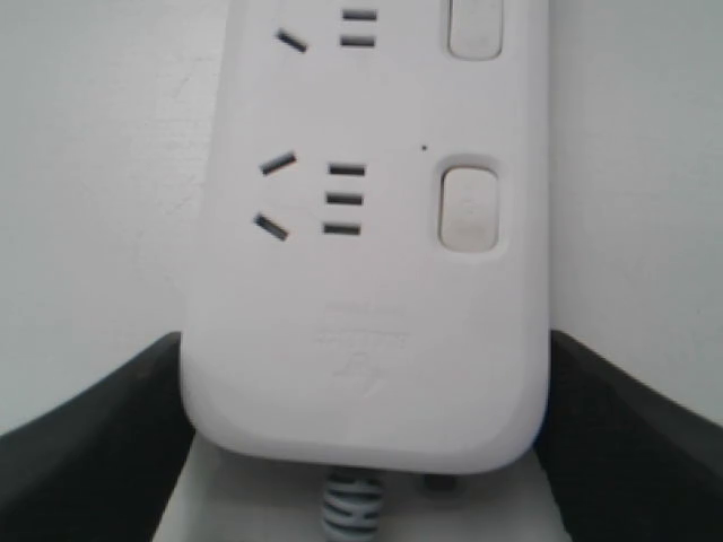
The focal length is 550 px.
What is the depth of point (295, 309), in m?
0.103
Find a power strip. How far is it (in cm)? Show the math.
Location: (367, 328)
Endpoints: (200, 236), (547, 236)
Apparent span = 547 − 200 = 347 px
Real span ≈ 6.8 cm
Depth = focal length × real span ÷ apparent span = 550 × 6.8 ÷ 347 = 10.8 cm
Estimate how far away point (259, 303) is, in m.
0.104
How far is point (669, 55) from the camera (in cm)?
15.1
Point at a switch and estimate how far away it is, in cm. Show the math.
Location: (470, 191)
Endpoints: (468, 252), (471, 168)
Apparent span = √((471 − 468)² + (252 − 168)²) = 84 px
Real span ≈ 1.7 cm
Depth = focal length × real span ÷ apparent span = 550 × 1.7 ÷ 84 = 11.1 cm
